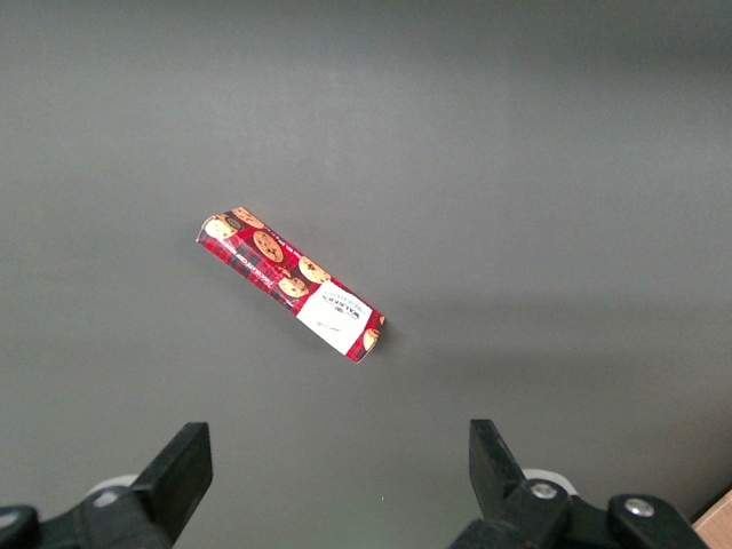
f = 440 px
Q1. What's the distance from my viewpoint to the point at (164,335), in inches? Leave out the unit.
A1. 23.0

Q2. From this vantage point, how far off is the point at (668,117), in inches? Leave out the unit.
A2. 20.8

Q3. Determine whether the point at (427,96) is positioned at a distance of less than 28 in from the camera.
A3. Yes

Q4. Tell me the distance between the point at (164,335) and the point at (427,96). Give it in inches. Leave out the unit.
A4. 17.7

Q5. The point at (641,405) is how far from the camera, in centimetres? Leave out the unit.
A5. 61.0

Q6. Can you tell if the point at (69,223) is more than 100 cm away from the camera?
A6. No

